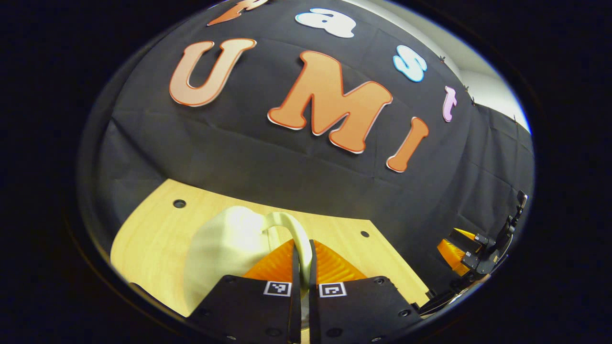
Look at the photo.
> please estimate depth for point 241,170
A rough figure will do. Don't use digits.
fifty-seven centimetres
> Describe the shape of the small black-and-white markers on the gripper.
The markers are roughly square.
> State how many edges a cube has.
A cube has twelve edges.
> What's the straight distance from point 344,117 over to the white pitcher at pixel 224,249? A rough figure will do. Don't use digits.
fifty-three centimetres
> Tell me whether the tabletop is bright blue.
No, the tabletop is a light yellowish wood colour.
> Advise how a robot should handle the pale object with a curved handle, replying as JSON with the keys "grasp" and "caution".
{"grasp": "Close the fingers around the curved handle and lift slowly", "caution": "Keep it upright and avoid squeezing too hard"}
